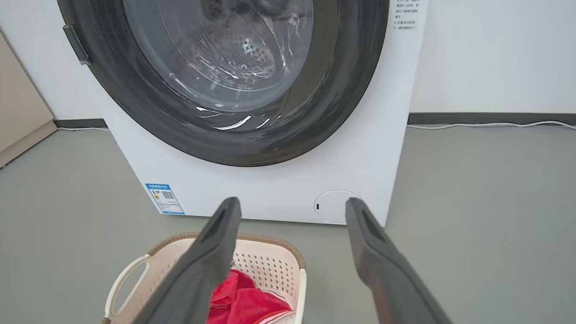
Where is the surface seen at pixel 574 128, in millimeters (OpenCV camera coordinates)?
(1129, -135, 992)

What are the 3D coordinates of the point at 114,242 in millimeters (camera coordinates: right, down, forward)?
(-495, 230, 730)

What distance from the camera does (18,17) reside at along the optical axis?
44.87 inches

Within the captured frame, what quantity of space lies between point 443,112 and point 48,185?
161.1cm

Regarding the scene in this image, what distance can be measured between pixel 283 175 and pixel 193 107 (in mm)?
231

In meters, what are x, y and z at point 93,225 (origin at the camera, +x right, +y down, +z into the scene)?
(-0.605, 0.197, 0.797)

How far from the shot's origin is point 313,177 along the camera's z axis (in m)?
0.580

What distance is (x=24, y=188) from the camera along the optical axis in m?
1.006

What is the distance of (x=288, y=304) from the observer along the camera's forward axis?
0.497 metres

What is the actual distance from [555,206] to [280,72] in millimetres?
823

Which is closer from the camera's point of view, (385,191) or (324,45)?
(324,45)

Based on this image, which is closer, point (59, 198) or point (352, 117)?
point (352, 117)

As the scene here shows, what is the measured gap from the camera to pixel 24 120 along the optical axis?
1.293m

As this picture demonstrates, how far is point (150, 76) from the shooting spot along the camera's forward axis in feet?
1.613

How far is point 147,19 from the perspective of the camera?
1.500 feet

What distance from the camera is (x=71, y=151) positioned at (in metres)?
1.239

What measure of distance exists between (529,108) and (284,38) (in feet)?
3.640

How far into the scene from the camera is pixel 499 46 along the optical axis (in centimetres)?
91.0

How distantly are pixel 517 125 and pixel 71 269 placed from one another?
1603 mm

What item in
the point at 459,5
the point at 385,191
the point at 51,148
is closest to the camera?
the point at 385,191

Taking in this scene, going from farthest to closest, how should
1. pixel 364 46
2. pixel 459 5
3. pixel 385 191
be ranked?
pixel 459 5 → pixel 385 191 → pixel 364 46

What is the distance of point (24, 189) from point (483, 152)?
1735 mm

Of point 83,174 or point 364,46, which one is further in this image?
point 83,174
